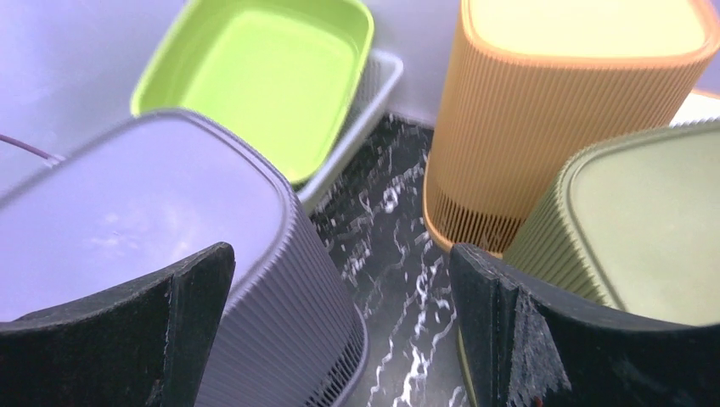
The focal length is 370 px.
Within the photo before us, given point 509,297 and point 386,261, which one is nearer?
point 509,297

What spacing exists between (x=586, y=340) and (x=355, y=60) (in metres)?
0.63

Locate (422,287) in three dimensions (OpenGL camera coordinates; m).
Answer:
(0.084, -0.109, -0.503)

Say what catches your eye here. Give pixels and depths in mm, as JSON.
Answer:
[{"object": "orange bin", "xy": [560, 127], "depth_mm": 327}]

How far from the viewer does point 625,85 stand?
28.6 centimetres

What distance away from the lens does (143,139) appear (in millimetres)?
276

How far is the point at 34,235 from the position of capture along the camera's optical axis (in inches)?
9.47

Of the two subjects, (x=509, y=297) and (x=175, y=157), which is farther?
(x=175, y=157)

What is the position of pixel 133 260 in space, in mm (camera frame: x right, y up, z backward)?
(-138, -33, -222)

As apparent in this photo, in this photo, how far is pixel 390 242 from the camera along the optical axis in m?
0.55

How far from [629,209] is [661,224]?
17 millimetres

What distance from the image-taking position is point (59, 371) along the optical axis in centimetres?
6.0

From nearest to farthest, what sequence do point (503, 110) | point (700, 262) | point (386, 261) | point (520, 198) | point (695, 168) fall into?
1. point (700, 262)
2. point (695, 168)
3. point (503, 110)
4. point (520, 198)
5. point (386, 261)

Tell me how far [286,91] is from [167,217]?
42.8cm

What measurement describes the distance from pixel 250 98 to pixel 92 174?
0.37 metres

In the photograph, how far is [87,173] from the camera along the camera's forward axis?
0.26m

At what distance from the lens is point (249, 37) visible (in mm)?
629

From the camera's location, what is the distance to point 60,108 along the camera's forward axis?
65.5 cm
